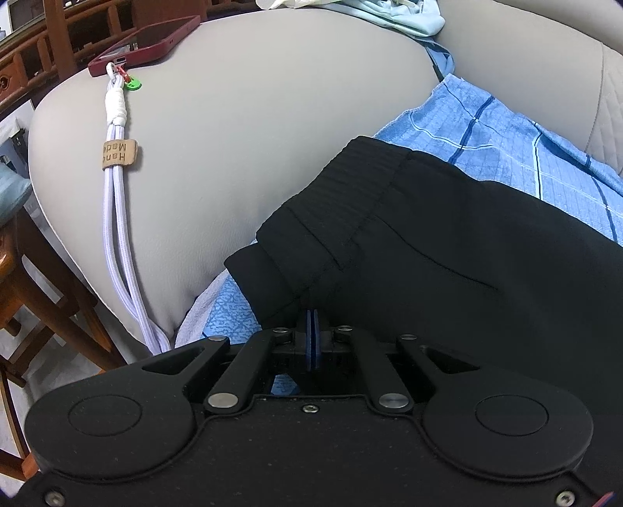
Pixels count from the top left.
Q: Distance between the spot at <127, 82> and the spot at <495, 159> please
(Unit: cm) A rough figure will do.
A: Around 36 centimetres
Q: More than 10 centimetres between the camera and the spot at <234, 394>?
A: No
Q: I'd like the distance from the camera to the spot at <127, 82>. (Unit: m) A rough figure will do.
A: Around 0.16 metres
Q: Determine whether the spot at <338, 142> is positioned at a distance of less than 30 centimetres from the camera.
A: Yes
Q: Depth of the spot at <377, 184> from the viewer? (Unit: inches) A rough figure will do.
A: Around 8 inches
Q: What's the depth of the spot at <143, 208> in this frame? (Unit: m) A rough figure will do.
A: Around 0.16 metres
